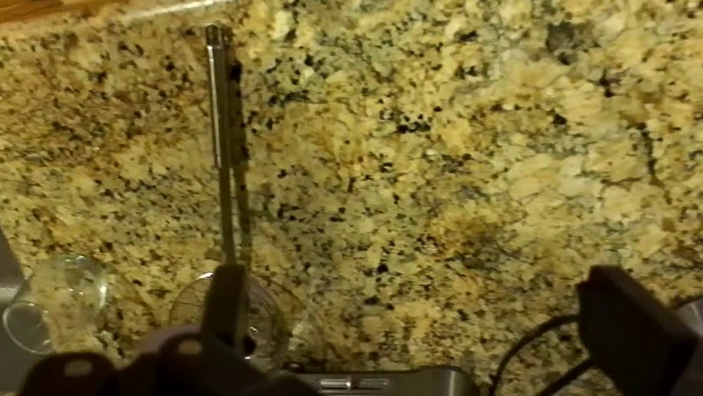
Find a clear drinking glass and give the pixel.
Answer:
(63, 300)

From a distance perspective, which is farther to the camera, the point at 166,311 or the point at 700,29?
the point at 166,311

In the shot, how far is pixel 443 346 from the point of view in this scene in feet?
2.23

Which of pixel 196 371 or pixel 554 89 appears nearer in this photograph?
pixel 196 371

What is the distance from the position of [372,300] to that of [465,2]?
1.019 ft

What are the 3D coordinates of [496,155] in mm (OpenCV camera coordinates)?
(129, -38, 580)

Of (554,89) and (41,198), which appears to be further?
(41,198)

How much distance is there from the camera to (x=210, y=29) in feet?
1.85

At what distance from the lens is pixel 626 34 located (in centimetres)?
52.2

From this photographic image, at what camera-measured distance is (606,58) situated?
1.743 feet

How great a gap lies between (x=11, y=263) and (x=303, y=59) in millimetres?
778

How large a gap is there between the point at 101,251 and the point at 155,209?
0.10m

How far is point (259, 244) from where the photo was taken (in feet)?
2.17

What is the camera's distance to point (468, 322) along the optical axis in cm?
66.1

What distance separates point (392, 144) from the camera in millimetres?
591

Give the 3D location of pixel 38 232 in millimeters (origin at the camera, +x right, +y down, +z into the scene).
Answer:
(-367, 40, 708)

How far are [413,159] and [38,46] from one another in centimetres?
38.2

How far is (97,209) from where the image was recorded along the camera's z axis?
67.8cm
